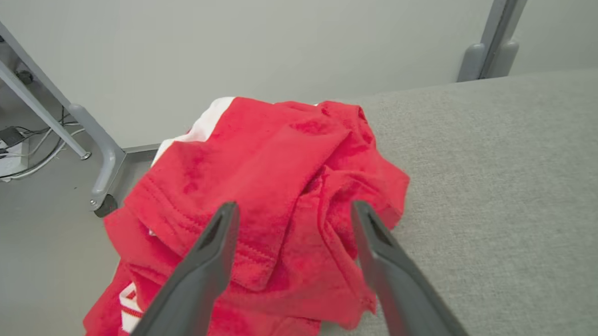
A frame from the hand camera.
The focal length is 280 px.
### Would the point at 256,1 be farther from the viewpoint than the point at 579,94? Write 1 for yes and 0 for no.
1

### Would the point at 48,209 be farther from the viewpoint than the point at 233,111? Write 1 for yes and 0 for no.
1

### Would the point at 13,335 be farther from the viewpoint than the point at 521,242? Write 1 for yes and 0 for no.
1

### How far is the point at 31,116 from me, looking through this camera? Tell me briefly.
About 1.271 m.

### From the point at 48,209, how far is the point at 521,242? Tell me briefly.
Best guess: 1.159 m.

